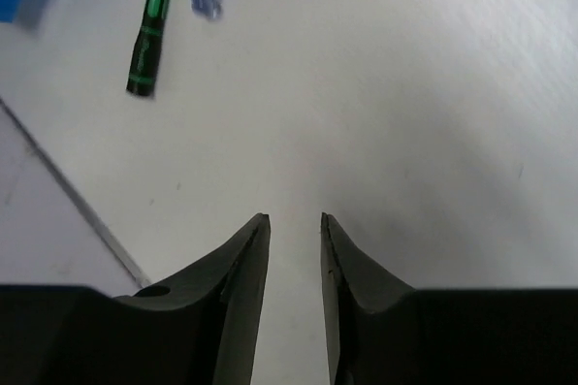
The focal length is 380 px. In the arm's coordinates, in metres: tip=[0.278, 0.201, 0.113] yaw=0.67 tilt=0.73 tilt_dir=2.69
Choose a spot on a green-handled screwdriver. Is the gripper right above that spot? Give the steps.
Green-handled screwdriver: at (147, 48)
Where the gripper would land: (358, 170)
Error right in the image: about -0.150 m
Error up in the image: about 0.076 m
Image right, in the arm's axes = (cos(yaw), sin(yaw)) = (cos(0.67), sin(0.67)) = (0.784, 0.621)
Image up, in the arm's axes = (-sin(yaw), cos(yaw)) = (-0.621, 0.784)
Move = error right * image right + error up * image up = -0.150 * (0.784, 0.621) + 0.076 * (-0.621, 0.784) = (-0.165, -0.034) m
New position = tip + move = (0.278, 0.201) + (-0.165, -0.034) = (0.113, 0.167) m
Distance to move = sqrt((-0.165)^2 + (-0.034)^2) = 0.168 m
Lined up (within 0.02 m)? 0.168 >= 0.02, so no
